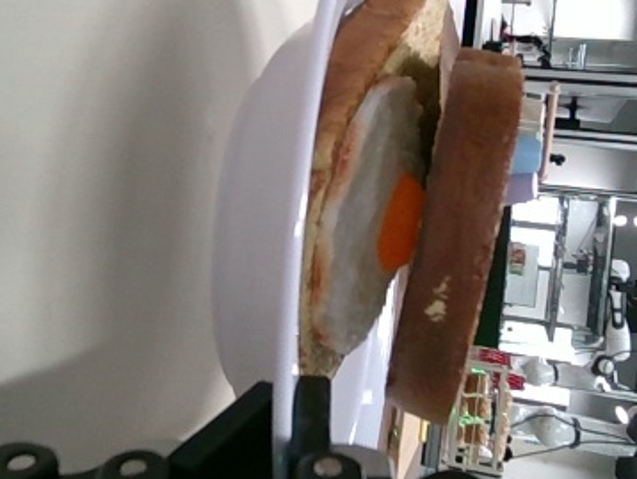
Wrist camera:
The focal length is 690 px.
how far away is the surface at (68, 82) from the camera in this shot
Roughly is fine. -> 17 cm.
What distance separates the surface at (118, 194) from the camera? Roughly is fine. -> 20 cm.
What's the camera depth reading for the surface at (228, 102)? Roughly is fine. -> 27 cm.
How far is it from the fried egg located at (363, 232) over to the surface at (89, 154)? Roughly is fine. -> 8 cm.
is the camera less than 9 cm away from the surface at (248, 317)
Answer yes or no. -> No.
What is the distance between the camera and the fried egg located at (363, 232)? Roughly is fine. -> 17 cm.
camera to the surface at (168, 257) distance pls
Roughly is fine. -> 24 cm.
